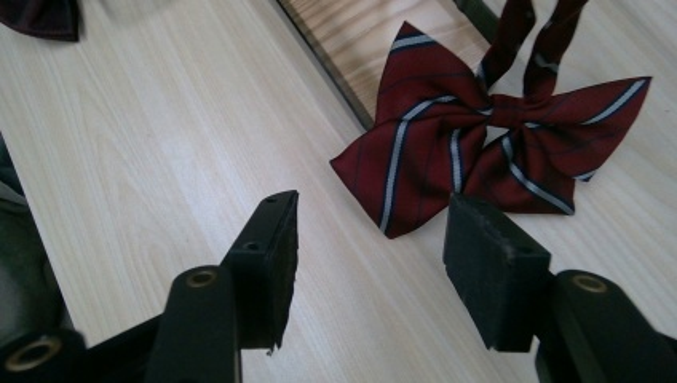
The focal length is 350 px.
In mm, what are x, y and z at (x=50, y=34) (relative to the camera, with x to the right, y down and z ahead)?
(-217, -118, 260)

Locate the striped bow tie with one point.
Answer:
(479, 142)

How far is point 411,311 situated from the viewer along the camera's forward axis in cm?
20.5

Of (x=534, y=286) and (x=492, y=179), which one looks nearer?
(x=534, y=286)

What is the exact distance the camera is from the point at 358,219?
0.218m

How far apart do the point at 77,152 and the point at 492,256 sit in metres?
0.288

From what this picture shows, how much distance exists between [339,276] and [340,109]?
0.357 feet

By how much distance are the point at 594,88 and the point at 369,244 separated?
0.470 ft

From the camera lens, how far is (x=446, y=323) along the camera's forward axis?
20.1cm

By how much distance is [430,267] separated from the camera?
20.8 cm

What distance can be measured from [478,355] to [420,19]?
208mm

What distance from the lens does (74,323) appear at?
0.752 ft

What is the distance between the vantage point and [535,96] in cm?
17.2

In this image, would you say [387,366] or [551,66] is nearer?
[551,66]

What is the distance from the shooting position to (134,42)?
0.859ft

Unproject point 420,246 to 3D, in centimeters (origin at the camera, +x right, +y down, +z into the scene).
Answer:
(5.0, 3.4, 21.0)

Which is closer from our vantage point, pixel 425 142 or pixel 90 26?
pixel 425 142

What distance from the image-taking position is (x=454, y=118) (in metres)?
0.181
